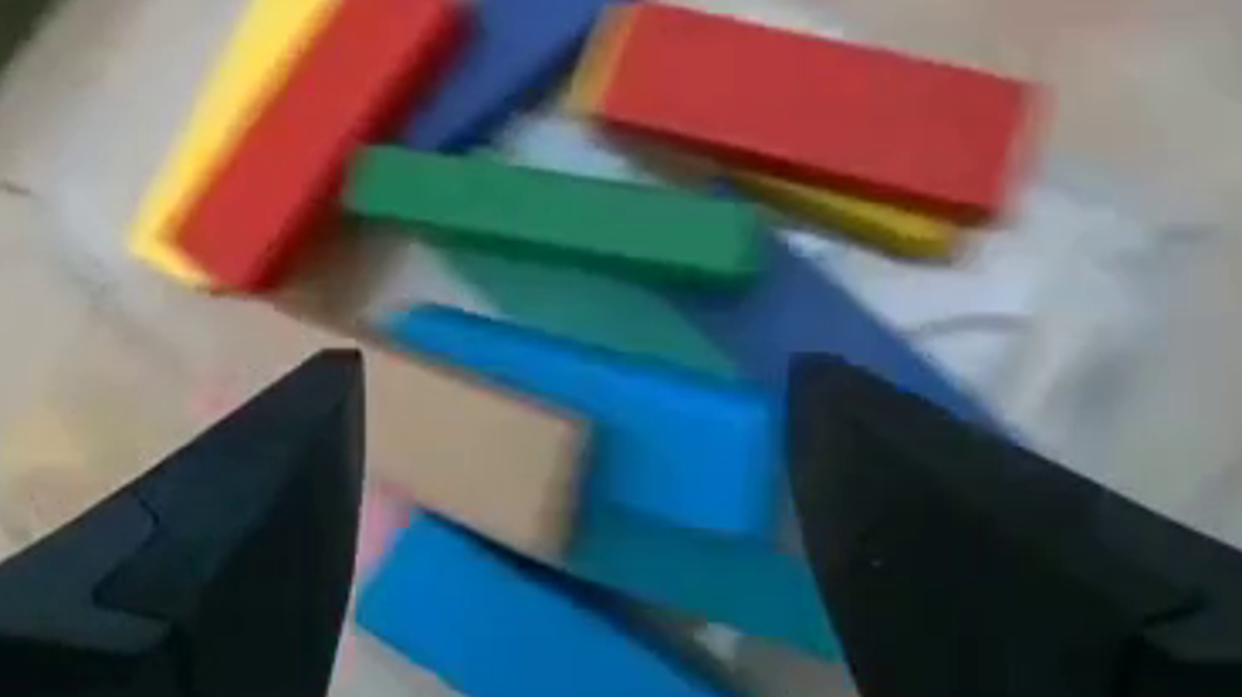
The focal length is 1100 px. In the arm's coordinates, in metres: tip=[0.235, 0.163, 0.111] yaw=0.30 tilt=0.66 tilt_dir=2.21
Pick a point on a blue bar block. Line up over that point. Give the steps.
Blue bar block: at (685, 431)
Spot straight below the gripper: (655, 464)
Offset right in the picture ≈ 0.005 m
Offset up in the picture ≈ 0.006 m
Picture right, in the arm's axes = (cos(yaw), sin(yaw)) = (cos(0.30), sin(0.30)) = (0.955, 0.296)
Picture up, in the arm's axes = (-sin(yaw), cos(yaw)) = (-0.296, 0.955)
Move = offset right × picture right + offset up × picture up = 0.005 × (0.955, 0.296) + 0.006 × (-0.296, 0.955) = (0.003, 0.007) m
Target = tip + move = (0.235, 0.163) + (0.003, 0.007) = (0.238, 0.170) m
Length of the move = √(0.003² + 0.007²) = 0.008 m
Lined up already (within 0.02 m)? 0.008 < 0.02, so yes
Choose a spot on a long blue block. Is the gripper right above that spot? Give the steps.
Long blue block: at (526, 651)
Spot straight below the gripper: (655, 464)
Offset right in the picture ≈ -0.024 m
Offset up in the picture ≈ -0.031 m
Picture right, in the arm's axes = (cos(yaw), sin(yaw)) = (cos(0.30), sin(0.30)) = (0.955, 0.296)
Picture up, in the arm's axes = (-sin(yaw), cos(yaw)) = (-0.296, 0.955)
Move = offset right × picture right + offset up × picture up = -0.024 × (0.955, 0.296) + (-0.031) × (-0.296, 0.955) = (-0.014, -0.037) m
Target = tip + move = (0.235, 0.163) + (-0.014, -0.037) = (0.221, 0.126) m
Length of the move = √((-0.014)² + (-0.037)²) = 0.040 m
Lined up (within 0.02 m)? 0.040 ≥ 0.02, so no
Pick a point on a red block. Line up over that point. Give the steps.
Red block: at (340, 103)
Spot straight below the gripper: (655, 464)
Offset right in the picture ≈ -0.059 m
Offset up in the picture ≈ 0.072 m
Picture right, in the arm's axes = (cos(yaw), sin(yaw)) = (cos(0.30), sin(0.30)) = (0.955, 0.296)
Picture up, in the arm's axes = (-sin(yaw), cos(yaw)) = (-0.296, 0.955)
Move = offset right × picture right + offset up × picture up = -0.059 × (0.955, 0.296) + 0.072 × (-0.296, 0.955) = (-0.078, 0.051) m
Target = tip + move = (0.235, 0.163) + (-0.078, 0.051) = (0.157, 0.214) m
Length of the move = √((-0.078)² + 0.051²) = 0.093 m
Lined up already (within 0.02 m)? 0.093 ≥ 0.02, so no
